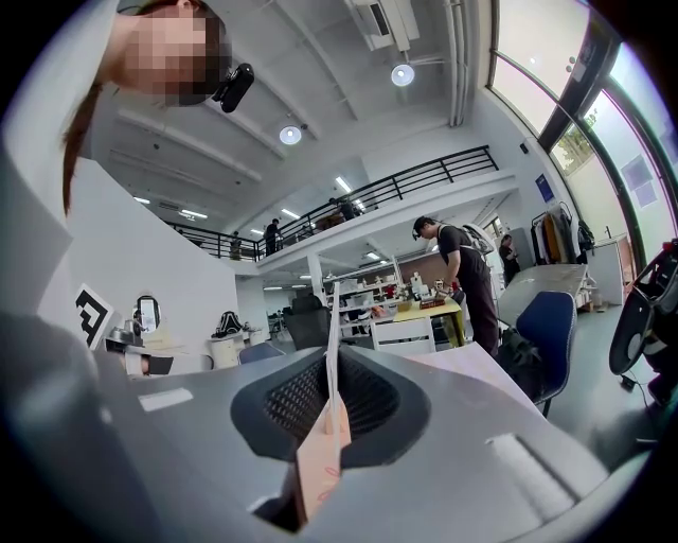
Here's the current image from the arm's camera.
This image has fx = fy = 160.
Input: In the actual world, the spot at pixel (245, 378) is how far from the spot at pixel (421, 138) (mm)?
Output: That's roughly 5417 mm.
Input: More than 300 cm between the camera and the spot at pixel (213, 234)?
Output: yes
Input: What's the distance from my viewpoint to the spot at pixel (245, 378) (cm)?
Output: 5.8 cm, roughly.
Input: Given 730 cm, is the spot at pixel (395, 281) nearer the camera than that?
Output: yes
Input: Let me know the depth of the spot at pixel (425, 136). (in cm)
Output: Maybe 331.6 cm.
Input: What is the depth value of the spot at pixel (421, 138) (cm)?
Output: Close to 337.5 cm.
